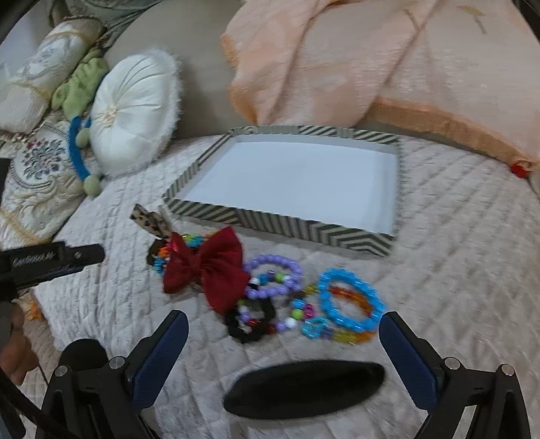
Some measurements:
Prompt: For the round white cushion located at [135, 111] and the red bow located at [206, 268], whose distance to the camera is larger? Reply in plain English.
Response: The round white cushion, by depth.

Prompt: How much is the distance from the red bow located at [206, 268] to the black scrunchie located at [249, 321] (cm)? No need to be exact. Reply in plain English.
Response: Roughly 7 cm.

Prompt: What's the distance to the leopard-print bow located at [151, 220] from the camera position (cm)? No need to be exact. Reply in plain English.
Response: Its depth is about 26 cm.

Prompt: Tell me if pixel [283, 236] is beyond 20 cm from the camera.
Response: yes

Prompt: closer one? the striped tray located at [277, 219] / the black scrunchie located at [249, 321]
Reply in plain English.
Response: The black scrunchie sits closer.

Prompt: How far is the black oval case located at [303, 388] from the striped tray located at [277, 219] (cm)? No need to be exact. Reply in plain English.
Response: About 17 cm, straight-line.

Prompt: Depth check: is pixel [407, 314] in front of the black oval case located at [303, 388] from the camera's point of view?
Response: no

